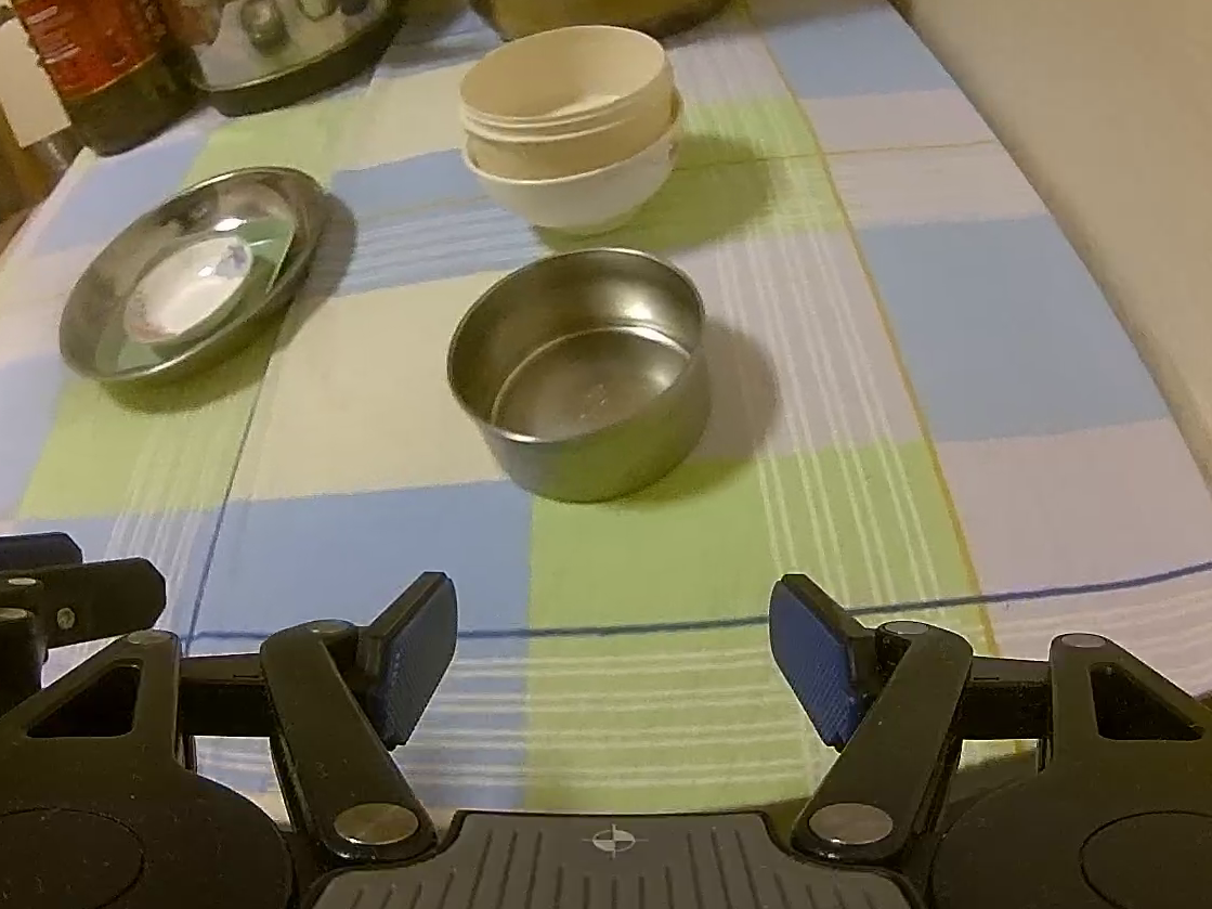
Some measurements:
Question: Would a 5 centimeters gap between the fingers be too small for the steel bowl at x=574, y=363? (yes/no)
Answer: Yes

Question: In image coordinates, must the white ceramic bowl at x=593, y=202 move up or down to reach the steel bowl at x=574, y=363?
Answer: Down

